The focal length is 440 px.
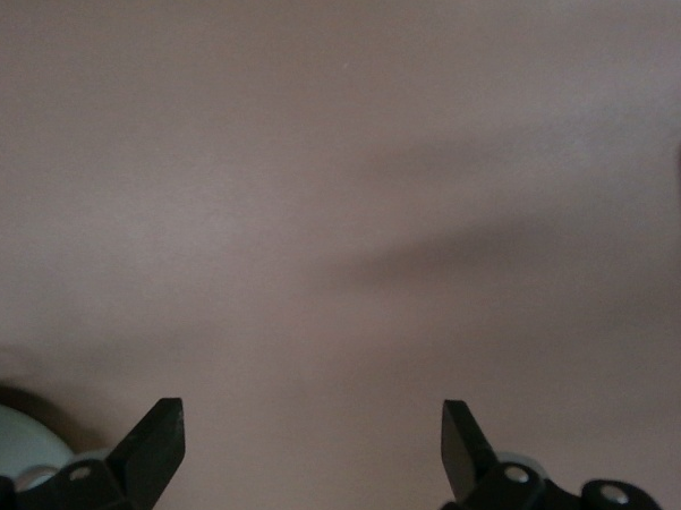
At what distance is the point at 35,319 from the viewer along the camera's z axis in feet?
1.315

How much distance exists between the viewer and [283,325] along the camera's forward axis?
404 mm

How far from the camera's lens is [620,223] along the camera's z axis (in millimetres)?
394

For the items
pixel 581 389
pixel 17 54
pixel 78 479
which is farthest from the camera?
pixel 581 389

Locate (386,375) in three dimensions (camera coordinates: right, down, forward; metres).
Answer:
(0.044, 0.113, 0.411)

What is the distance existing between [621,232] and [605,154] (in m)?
0.072

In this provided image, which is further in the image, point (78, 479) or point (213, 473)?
point (213, 473)

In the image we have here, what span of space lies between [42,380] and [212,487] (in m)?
0.191

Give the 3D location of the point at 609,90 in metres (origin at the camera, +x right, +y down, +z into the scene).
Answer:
(0.233, -0.143, 0.378)

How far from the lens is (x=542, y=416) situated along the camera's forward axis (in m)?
0.418

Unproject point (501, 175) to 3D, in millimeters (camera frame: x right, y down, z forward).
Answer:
(142, -70, 387)

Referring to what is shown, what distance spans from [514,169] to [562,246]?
0.273ft

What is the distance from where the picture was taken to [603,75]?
376 millimetres

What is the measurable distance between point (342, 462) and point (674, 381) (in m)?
0.327

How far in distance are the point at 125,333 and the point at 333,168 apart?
0.802ft

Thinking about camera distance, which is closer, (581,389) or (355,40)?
(355,40)

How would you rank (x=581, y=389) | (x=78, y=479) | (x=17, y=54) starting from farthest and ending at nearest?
(x=581, y=389)
(x=17, y=54)
(x=78, y=479)

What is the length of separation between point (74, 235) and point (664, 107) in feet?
1.747

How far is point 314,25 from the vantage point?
1.210ft

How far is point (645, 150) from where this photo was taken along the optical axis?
38.5cm

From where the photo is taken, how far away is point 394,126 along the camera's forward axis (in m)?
0.381

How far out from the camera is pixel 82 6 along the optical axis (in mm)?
365

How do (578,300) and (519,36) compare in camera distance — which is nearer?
(519,36)
